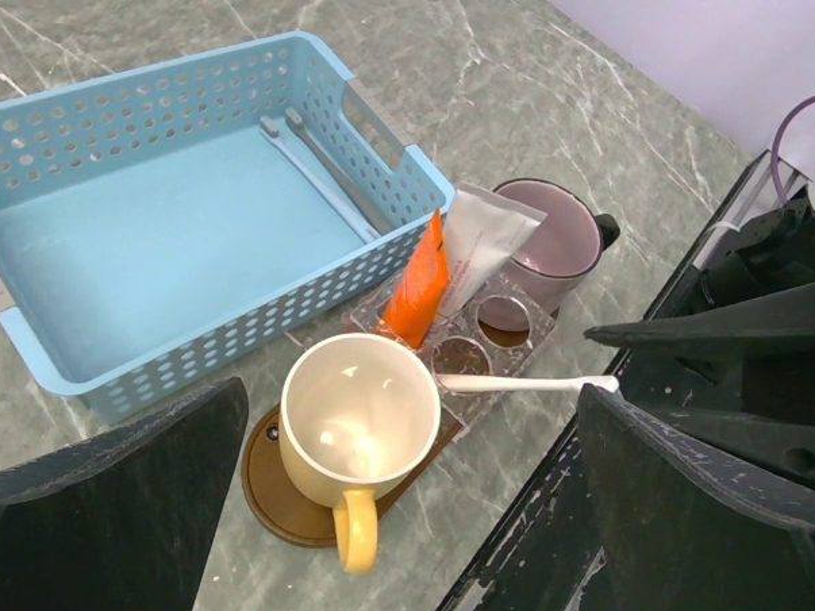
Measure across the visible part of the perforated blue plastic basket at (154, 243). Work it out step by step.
Actual span ≈ 21.5 cm
Edges: (124, 72), (267, 339)
Apparent span = sqrt((267 - 124)^2 + (339 - 72)^2) = 303 px
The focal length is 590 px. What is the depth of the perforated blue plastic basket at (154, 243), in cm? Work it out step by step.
Distance = focal length * actual span / apparent span = 590 * 21.5 / 303 = 41.9 cm
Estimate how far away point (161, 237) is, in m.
0.448
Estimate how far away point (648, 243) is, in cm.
60.0
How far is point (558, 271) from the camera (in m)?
0.435
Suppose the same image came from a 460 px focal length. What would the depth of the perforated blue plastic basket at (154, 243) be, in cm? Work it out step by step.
Distance = focal length * actual span / apparent span = 460 * 21.5 / 303 = 32.6 cm
